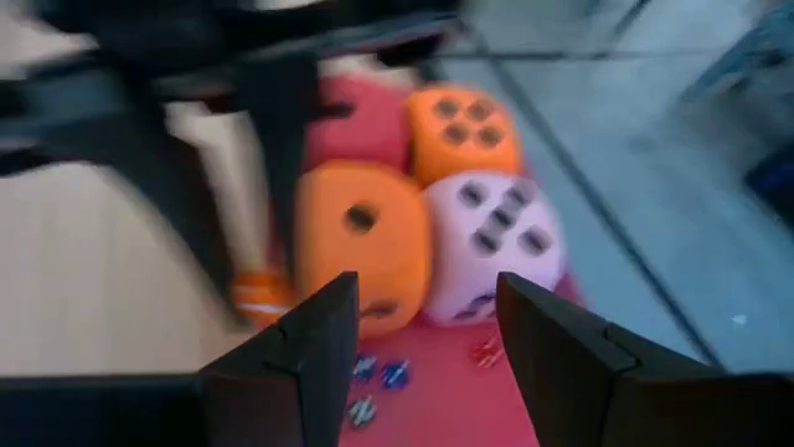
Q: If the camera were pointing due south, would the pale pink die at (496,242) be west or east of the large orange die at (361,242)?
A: west
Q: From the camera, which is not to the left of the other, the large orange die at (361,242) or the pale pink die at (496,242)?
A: the pale pink die
